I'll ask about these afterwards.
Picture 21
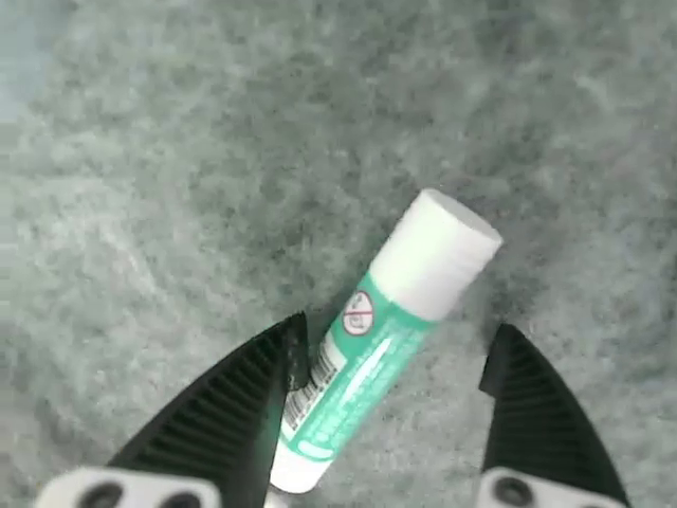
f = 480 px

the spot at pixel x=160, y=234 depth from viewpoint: 120 millimeters
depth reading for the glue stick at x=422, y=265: 104 millimeters
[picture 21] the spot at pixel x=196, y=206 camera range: 117 millimeters
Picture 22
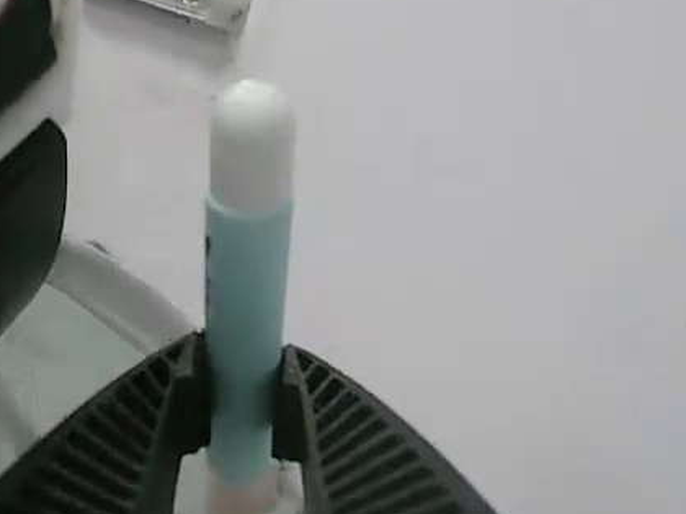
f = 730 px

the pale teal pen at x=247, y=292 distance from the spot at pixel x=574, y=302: 332 millimeters
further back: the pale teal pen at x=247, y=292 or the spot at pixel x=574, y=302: the spot at pixel x=574, y=302
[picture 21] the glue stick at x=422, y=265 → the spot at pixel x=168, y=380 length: 81 millimeters
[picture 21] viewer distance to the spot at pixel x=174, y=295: 126 millimeters
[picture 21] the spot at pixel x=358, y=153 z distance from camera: 109 millimeters
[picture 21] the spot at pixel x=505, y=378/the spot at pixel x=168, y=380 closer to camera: the spot at pixel x=505, y=378
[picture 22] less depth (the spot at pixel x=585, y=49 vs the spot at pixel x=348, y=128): the spot at pixel x=585, y=49
